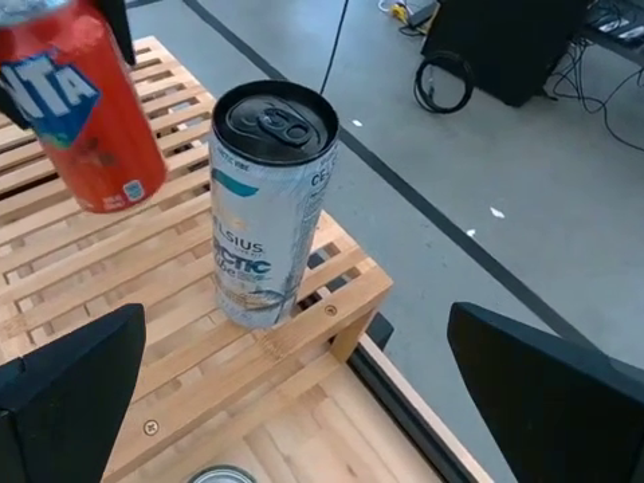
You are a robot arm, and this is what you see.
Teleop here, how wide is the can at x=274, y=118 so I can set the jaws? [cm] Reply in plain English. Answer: Maybe 5.1 cm.
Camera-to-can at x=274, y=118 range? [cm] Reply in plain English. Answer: About 18.7 cm from the camera.
